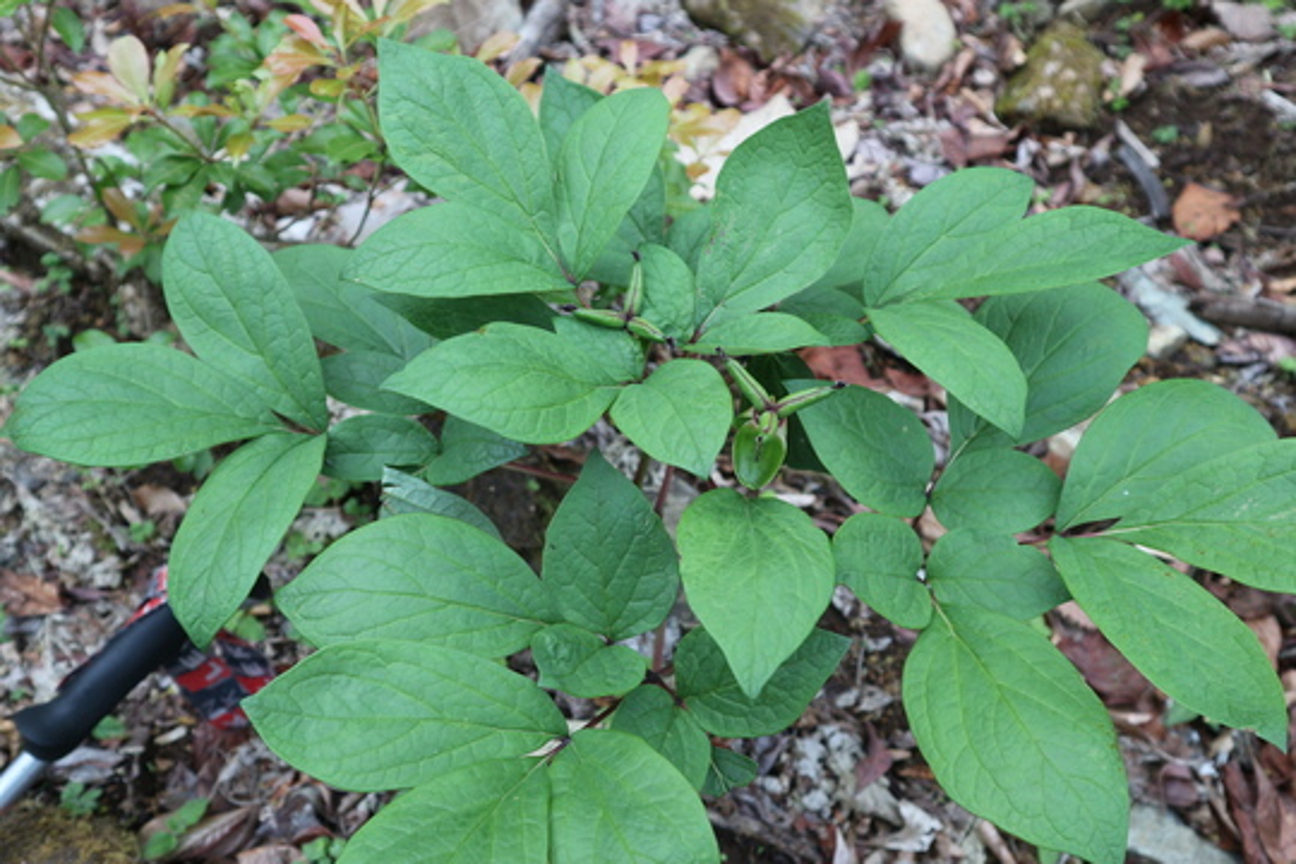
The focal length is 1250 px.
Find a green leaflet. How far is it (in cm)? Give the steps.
Position in the image: (999, 243)
Edge pixels: (874, 250), (1182, 241)
Size in pixels = sqrt((1182 - 874)^2 + (250 - 241)^2) = 308 px
True size: about 11.5 cm
Distance = focal length * true size / size in pixels = 1250 * 11.5 / 308 = 46.7 cm
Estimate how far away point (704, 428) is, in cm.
40.1
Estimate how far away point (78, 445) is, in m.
0.446
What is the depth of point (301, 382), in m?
0.475
